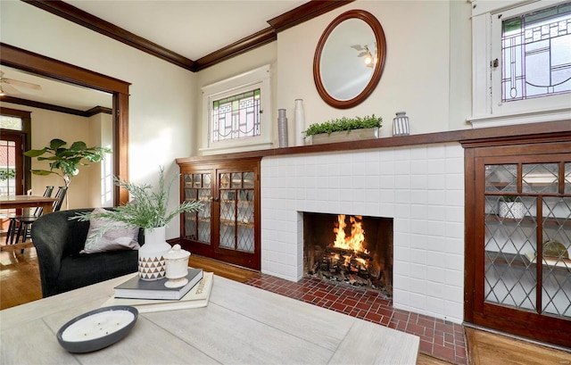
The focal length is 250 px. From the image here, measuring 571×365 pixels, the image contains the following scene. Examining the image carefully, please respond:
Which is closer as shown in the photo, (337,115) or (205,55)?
(337,115)

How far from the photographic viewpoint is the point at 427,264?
186cm

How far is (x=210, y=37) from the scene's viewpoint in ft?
10.4

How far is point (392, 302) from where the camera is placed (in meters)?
2.06

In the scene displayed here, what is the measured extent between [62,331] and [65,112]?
263 inches

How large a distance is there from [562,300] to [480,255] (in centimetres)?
47

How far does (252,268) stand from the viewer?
282 cm

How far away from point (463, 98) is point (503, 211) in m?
0.91

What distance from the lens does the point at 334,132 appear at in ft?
7.59

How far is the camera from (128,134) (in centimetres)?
312

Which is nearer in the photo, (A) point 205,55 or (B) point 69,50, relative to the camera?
(B) point 69,50

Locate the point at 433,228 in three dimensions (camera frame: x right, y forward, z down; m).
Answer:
(1.08, 1.84, 0.33)

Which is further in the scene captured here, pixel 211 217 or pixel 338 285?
pixel 211 217

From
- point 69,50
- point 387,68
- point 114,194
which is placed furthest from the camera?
point 114,194

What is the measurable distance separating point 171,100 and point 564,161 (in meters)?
4.02

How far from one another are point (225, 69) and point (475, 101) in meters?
2.99

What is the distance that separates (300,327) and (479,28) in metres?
2.42

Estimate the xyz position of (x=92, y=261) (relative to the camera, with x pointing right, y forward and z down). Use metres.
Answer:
(-1.43, 1.86, 0.58)

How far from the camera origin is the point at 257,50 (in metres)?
3.25

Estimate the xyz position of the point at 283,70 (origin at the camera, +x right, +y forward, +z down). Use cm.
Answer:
(-3, 287, -127)

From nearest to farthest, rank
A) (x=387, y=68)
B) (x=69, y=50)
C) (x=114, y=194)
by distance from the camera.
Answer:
(x=387, y=68) → (x=69, y=50) → (x=114, y=194)

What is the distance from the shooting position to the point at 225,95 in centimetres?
355

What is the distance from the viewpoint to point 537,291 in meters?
1.58
